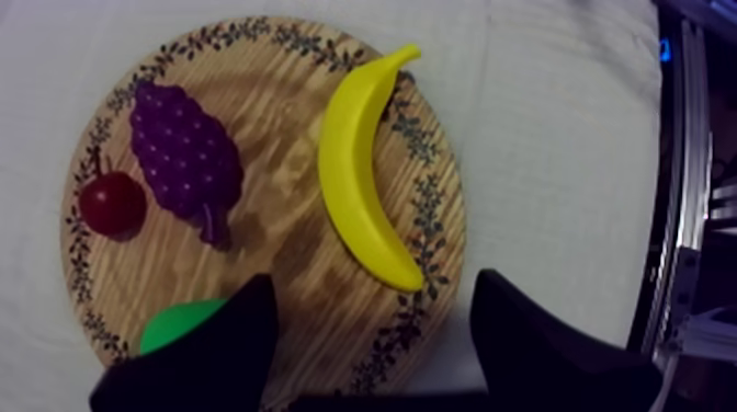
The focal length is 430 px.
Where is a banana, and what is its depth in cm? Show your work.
Location: (361, 164)
Edge pixels: (368, 62), (371, 273)
Size in the image = sqrt((371 - 368)^2 + (273 - 62)^2) = 211 px
Real size: about 13.9 cm
Depth = focal length * real size / size in the image = 430 * 13.9 / 211 = 28.3 cm
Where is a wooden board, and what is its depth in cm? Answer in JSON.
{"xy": [296, 297], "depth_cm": 29.3}
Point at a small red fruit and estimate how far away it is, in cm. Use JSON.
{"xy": [109, 205], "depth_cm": 26.9}
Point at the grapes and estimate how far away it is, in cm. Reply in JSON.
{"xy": [181, 153], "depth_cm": 25.6}
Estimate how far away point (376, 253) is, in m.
0.257
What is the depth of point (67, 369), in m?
0.290
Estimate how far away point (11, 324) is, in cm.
29.7
